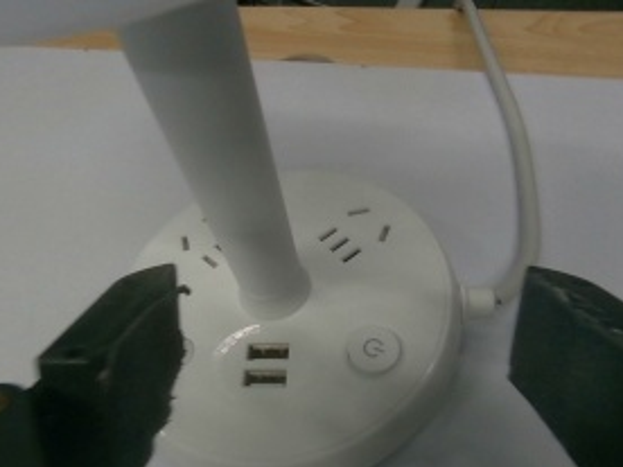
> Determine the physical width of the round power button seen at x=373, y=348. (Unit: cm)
To grasp the round power button seen at x=373, y=348, the gripper must open about 1.6 cm.
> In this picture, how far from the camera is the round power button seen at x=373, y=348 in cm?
From the lens, the round power button seen at x=373, y=348 is about 14.7 cm away.
